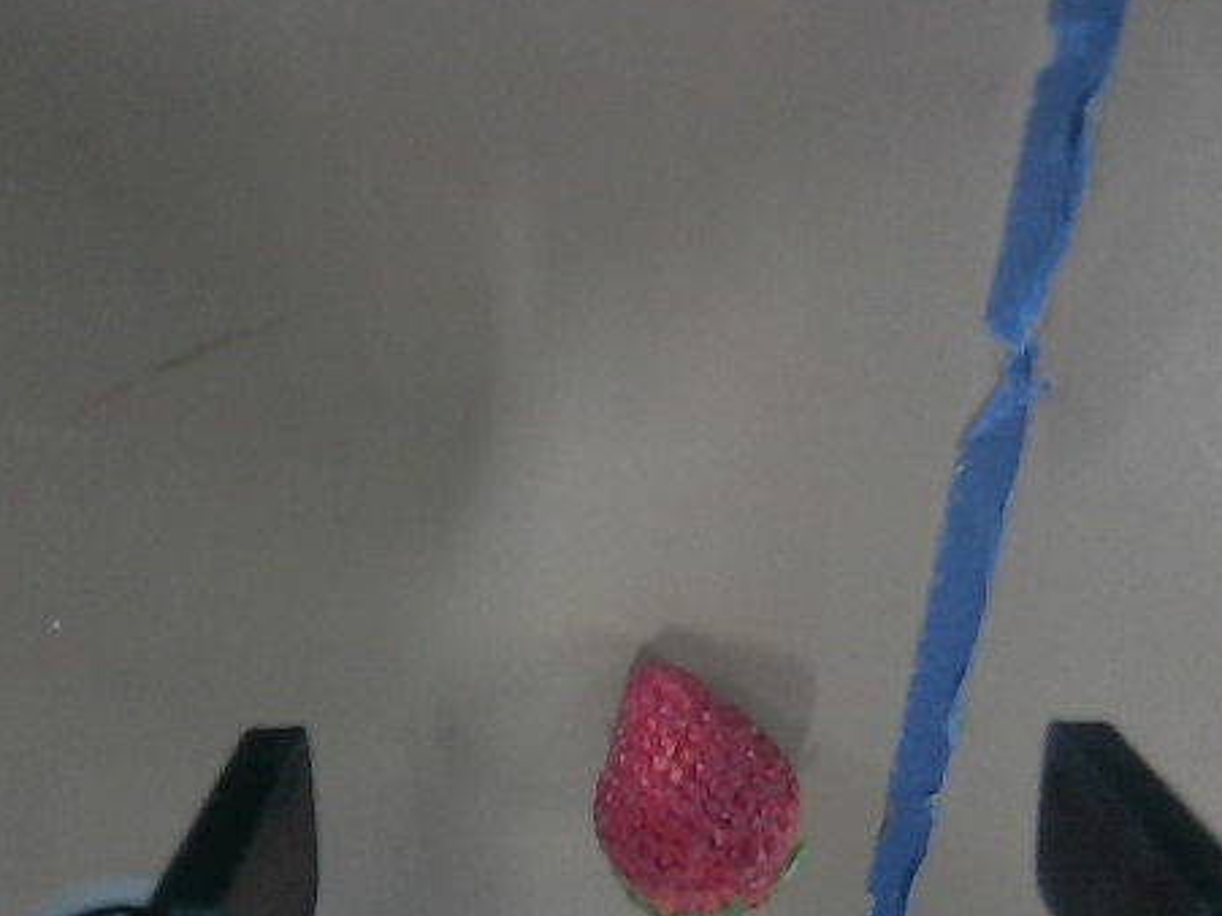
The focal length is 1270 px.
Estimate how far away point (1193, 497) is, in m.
0.190
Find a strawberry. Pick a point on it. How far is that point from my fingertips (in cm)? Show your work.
Where the fingertips would meet: at (673, 766), depth ≈ 15.9 cm
Strawberry: at (697, 789), depth ≈ 17.9 cm
Ahead = object depth − fingertip depth = 17.9 − 15.9 = 2.0 cm
Right of the fingertips ≈ 0.5 cm
Down from the fingertips ≈ 0.8 cm
Straight-line distance = √(ahead² + right² + down²) = √(2.0² + 0.5² + 0.8²) = 2.2 cm
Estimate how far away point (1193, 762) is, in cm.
21.9
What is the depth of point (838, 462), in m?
0.179
